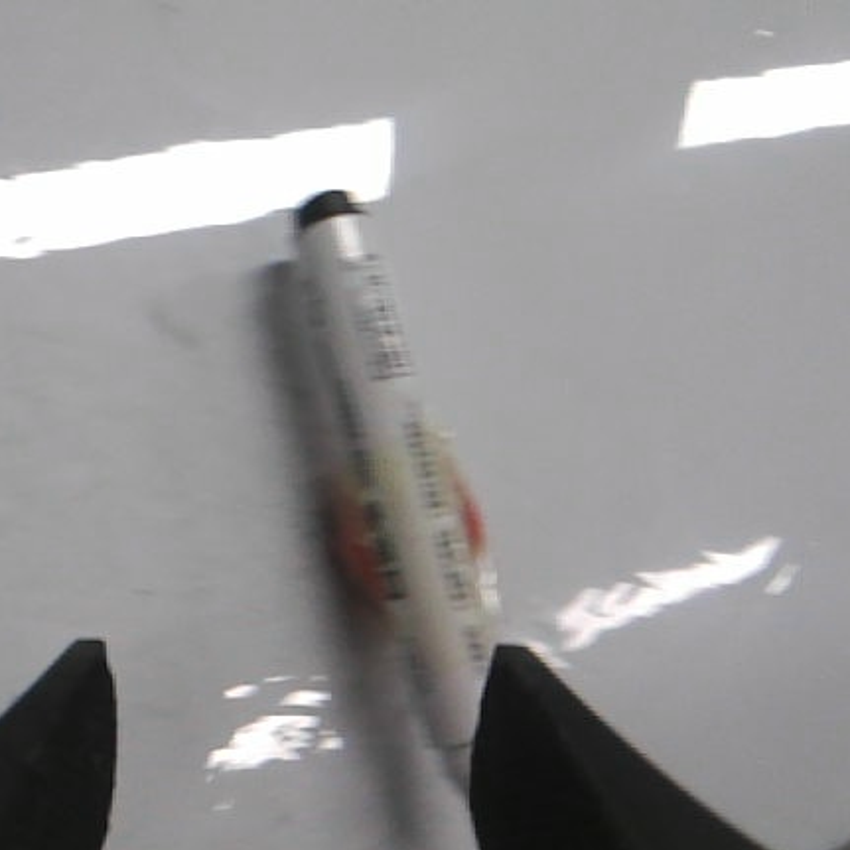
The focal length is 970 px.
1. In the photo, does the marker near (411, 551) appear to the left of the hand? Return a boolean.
False
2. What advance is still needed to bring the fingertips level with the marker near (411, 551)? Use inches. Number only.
2.0
